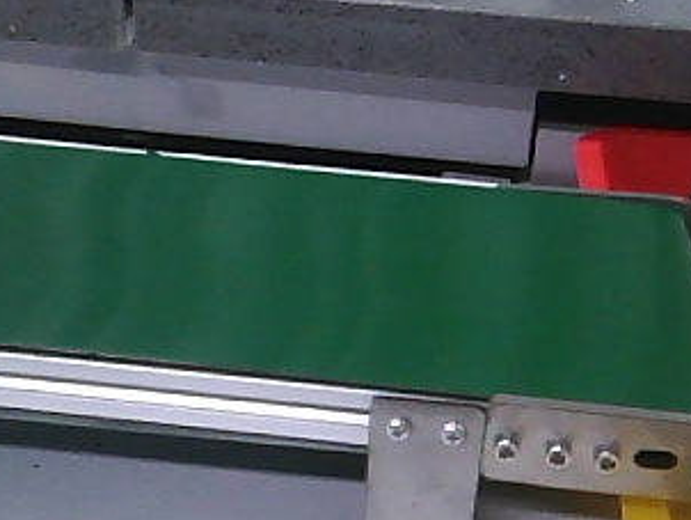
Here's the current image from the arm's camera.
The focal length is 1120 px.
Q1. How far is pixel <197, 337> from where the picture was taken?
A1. 33.9 cm

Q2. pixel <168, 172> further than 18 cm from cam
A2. Yes

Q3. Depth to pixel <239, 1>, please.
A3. 60.2 cm

